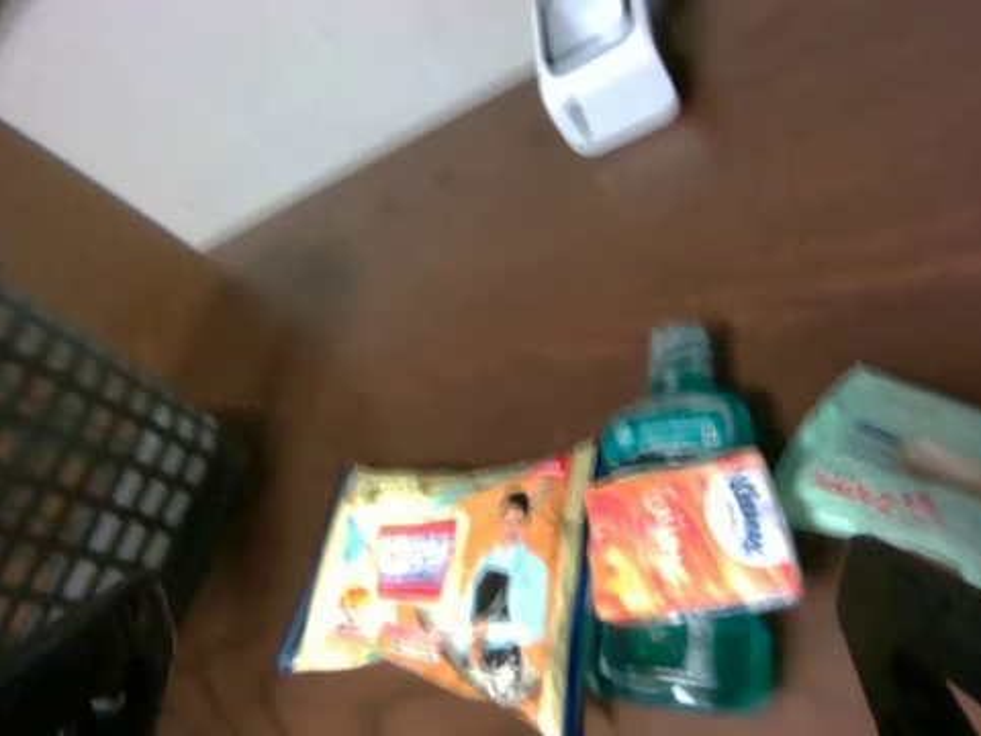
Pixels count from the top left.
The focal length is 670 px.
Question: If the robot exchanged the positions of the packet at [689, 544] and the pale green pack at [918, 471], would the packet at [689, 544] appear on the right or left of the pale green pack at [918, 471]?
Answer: Right

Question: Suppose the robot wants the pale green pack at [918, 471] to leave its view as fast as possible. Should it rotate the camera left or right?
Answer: Left

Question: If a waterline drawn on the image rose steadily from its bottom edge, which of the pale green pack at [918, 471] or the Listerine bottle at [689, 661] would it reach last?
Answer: The pale green pack

